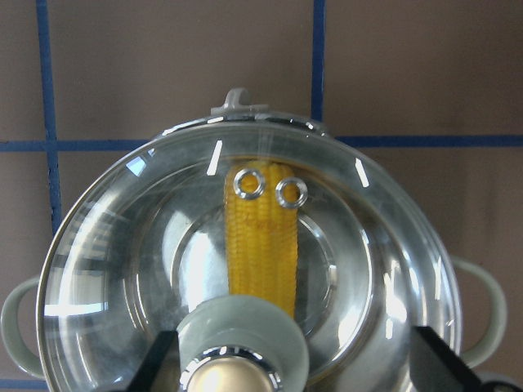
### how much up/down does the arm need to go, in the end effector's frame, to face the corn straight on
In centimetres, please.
up 3

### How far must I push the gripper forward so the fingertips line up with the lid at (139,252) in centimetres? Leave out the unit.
11

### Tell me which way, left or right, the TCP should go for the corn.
left

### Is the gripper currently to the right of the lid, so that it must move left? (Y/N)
Y

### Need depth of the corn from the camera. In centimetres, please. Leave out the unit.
25

